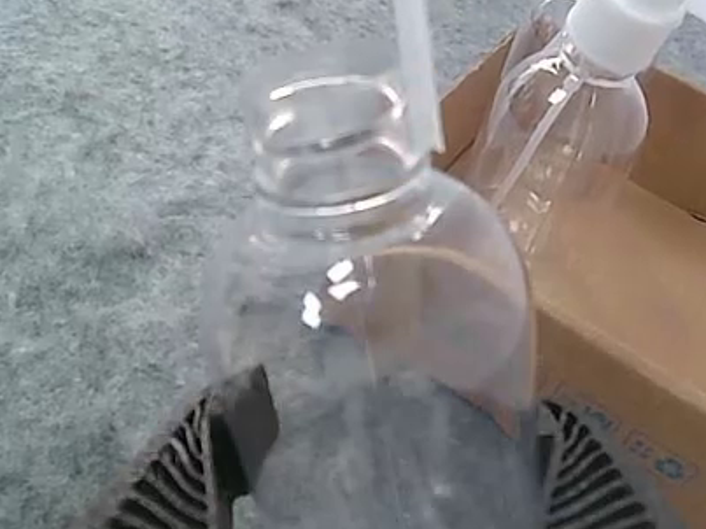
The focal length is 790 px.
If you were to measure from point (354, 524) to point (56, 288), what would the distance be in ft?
0.496

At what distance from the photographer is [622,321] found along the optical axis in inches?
11.03

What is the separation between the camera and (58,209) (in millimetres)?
266

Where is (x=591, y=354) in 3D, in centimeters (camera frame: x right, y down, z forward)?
(6.1, 2.3, 19.9)

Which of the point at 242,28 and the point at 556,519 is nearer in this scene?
the point at 556,519

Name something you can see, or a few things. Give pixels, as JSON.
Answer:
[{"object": "clear bottle", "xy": [372, 409]}]

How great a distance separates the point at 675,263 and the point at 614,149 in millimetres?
125

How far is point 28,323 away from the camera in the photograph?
23.5cm

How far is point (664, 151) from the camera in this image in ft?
1.054

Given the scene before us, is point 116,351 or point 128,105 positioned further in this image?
point 128,105

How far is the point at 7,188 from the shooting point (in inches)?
10.54

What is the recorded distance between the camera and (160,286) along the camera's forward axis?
0.253m

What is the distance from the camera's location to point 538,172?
21.5cm

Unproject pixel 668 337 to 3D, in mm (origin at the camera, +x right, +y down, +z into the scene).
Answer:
(114, 27, 279)

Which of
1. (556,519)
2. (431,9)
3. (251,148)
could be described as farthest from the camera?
(431,9)

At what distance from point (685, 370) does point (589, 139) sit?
0.372 ft

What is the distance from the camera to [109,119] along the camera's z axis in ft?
0.983

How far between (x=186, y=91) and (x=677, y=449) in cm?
22.4
